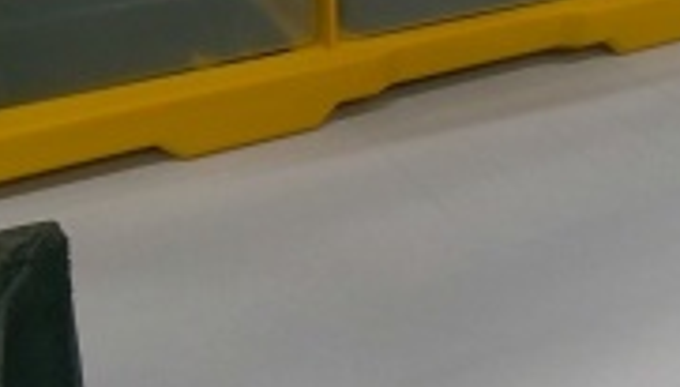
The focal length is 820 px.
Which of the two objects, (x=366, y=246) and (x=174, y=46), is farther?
(x=174, y=46)

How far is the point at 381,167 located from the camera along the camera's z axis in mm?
274

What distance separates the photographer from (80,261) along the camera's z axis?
0.235 metres

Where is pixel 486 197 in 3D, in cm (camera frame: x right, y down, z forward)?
(4.7, 0.1, 25.9)

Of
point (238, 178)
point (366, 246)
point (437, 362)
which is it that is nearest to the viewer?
point (437, 362)

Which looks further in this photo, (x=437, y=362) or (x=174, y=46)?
(x=174, y=46)

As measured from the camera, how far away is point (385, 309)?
21.5 centimetres

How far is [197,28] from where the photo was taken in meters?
0.271

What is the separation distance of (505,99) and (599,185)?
64mm

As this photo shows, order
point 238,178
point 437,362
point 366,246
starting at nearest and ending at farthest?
point 437,362 → point 366,246 → point 238,178

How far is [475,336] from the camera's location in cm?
20.7

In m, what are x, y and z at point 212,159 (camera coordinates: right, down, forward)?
(-0.042, -0.011, 0.279)

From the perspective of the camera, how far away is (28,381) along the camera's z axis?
8.4 cm

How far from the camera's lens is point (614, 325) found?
0.209 m

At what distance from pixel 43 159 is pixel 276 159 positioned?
0.073 m

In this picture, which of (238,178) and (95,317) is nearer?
(95,317)

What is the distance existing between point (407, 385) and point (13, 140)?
14.0 centimetres

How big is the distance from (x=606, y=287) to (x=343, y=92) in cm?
11.9

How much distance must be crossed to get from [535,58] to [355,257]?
154mm

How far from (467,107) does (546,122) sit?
3.0 centimetres

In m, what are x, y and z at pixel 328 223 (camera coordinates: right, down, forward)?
(-0.003, 0.009, 0.249)

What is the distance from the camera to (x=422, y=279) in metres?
0.226

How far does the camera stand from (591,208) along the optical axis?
25.3cm
